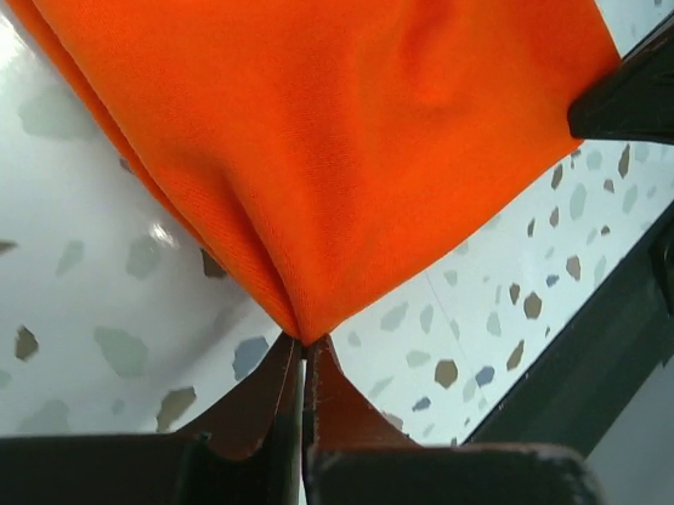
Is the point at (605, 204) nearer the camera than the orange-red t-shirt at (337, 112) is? Nope.
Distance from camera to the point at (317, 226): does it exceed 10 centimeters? Yep.
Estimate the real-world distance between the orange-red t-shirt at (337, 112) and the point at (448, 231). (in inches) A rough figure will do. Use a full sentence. From the orange-red t-shirt at (337, 112) to the point at (448, 231) it is 2 inches.
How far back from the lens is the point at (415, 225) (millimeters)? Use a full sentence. From the lens, the point at (415, 225) is about 168 millimeters away.
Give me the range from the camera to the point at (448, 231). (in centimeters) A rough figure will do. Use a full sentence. Seen from the camera, the point at (448, 231) lies at a depth of 17 centimeters.
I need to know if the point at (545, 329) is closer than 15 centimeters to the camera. Nope.
